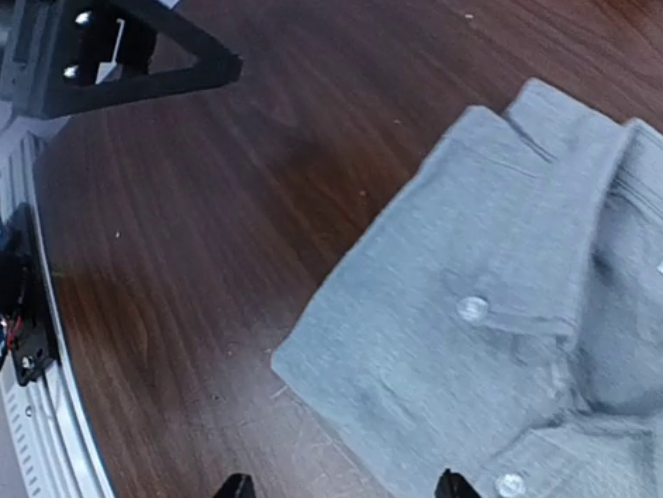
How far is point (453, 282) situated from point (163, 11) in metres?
0.18

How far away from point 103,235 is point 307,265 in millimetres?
210

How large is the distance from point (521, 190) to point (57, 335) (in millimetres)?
395

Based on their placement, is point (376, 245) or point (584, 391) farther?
point (376, 245)

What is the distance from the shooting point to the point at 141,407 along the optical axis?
0.31 metres

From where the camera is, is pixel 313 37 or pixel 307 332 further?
pixel 313 37

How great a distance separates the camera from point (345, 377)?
0.25 m

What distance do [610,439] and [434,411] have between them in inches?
3.30

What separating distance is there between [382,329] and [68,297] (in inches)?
11.83

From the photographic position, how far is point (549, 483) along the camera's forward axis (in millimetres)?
175

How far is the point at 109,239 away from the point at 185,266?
0.332ft

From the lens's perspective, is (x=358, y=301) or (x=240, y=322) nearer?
(x=358, y=301)

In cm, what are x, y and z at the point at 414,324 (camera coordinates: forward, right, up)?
(23.5, 4.1, -3.8)

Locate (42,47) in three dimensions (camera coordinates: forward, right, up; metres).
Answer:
(0.148, -0.110, 0.076)

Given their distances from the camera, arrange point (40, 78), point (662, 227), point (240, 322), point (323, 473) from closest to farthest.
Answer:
point (40, 78)
point (662, 227)
point (323, 473)
point (240, 322)

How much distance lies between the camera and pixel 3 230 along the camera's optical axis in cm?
46.5

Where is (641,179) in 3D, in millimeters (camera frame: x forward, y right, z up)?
(187, 143, 32)

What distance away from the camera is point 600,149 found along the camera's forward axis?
0.641 feet

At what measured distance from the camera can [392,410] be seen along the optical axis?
0.23 metres

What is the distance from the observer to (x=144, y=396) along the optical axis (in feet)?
1.04

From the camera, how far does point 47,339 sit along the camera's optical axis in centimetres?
37.3

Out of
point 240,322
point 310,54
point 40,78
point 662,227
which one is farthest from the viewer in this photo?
point 310,54

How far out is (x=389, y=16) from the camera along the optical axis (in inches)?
12.14
